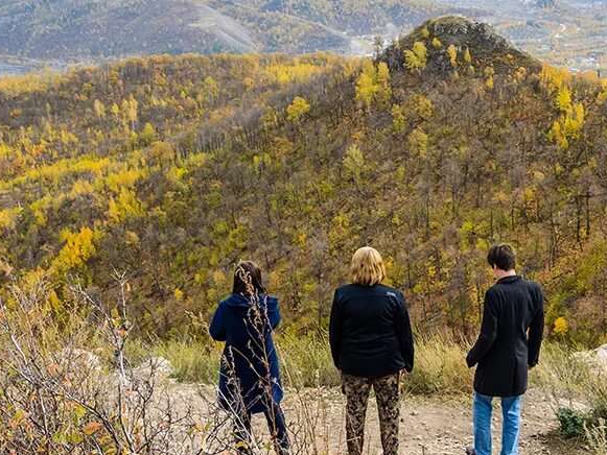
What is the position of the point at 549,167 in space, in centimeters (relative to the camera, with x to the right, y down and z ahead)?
(1303, -320, 2796)

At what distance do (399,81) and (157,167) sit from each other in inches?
1057

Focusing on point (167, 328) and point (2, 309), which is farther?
point (167, 328)

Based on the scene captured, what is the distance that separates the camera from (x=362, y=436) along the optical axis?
4046 mm

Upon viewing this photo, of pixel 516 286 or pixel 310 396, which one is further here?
pixel 310 396

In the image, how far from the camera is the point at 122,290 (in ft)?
11.7

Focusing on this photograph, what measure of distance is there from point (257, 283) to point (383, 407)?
1.31 metres

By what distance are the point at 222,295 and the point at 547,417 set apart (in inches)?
1257

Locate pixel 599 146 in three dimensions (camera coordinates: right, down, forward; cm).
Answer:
(1532, -421, 2694)

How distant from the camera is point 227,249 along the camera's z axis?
38.4 meters

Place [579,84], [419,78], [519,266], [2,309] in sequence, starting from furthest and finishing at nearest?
[419,78], [579,84], [519,266], [2,309]

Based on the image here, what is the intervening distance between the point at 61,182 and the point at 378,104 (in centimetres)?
5073

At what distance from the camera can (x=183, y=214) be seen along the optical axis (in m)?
45.0

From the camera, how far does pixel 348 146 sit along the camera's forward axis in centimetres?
3763

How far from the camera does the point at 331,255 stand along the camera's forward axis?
107ft

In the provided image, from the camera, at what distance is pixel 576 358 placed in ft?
21.6

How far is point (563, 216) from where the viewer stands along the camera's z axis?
25.2 metres

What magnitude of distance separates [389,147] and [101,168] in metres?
48.1

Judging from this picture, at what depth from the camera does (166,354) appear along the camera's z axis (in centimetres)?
831

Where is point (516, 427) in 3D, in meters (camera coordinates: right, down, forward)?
(1.61, 1.51, 4.05)

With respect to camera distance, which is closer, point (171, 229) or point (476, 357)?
point (476, 357)

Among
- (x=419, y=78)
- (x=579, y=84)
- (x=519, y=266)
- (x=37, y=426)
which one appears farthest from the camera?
(x=419, y=78)

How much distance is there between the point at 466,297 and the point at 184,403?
68.2ft
